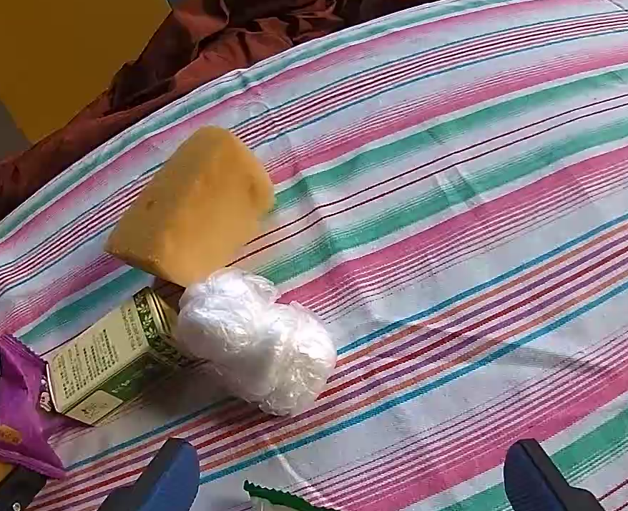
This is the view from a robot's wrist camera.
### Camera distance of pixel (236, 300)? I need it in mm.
Close to 174 millimetres.

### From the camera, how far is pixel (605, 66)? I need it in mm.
That's 243 millimetres.

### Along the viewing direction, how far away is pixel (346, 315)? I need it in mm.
Roughly 194 millimetres from the viewpoint.

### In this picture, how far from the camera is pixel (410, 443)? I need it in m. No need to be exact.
Depth: 0.15 metres.

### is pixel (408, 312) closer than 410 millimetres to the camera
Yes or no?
yes

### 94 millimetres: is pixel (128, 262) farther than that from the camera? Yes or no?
yes

